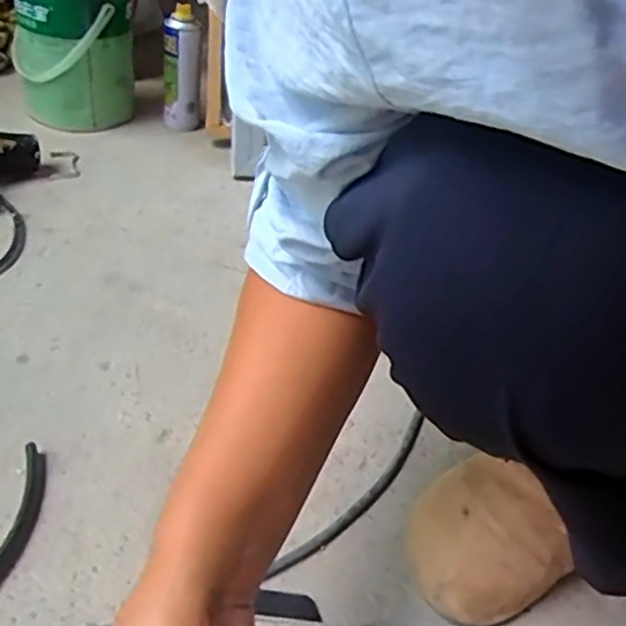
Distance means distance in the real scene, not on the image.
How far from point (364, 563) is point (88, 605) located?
0.18m

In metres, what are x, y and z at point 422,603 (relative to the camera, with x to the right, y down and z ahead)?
(0.071, 0.188, 0.445)

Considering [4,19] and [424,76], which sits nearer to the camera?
[424,76]

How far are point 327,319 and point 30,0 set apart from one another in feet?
2.32

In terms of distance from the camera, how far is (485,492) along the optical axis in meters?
0.46

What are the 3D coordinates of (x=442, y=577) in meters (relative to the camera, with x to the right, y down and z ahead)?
(0.082, 0.167, 0.433)

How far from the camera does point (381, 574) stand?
1.528ft

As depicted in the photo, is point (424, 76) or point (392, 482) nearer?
point (424, 76)

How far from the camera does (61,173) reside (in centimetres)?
83.8

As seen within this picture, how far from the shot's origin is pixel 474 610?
426mm

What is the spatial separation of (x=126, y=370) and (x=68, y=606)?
8.13 inches

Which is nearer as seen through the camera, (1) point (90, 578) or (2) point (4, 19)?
(1) point (90, 578)

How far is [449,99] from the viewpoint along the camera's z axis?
0.495 feet

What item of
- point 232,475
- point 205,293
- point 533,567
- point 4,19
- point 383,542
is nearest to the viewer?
point 232,475

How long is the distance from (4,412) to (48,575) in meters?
0.15

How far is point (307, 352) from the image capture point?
0.35m

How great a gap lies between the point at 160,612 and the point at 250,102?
7.94 inches

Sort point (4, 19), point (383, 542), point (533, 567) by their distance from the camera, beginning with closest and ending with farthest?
point (533, 567), point (383, 542), point (4, 19)

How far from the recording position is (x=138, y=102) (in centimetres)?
99.6

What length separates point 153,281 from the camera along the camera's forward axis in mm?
698

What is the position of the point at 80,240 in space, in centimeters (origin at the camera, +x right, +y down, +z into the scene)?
(-25.2, -8.0, 73.6)

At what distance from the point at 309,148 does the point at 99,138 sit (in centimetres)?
78.7

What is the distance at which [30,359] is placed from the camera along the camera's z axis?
0.59 m
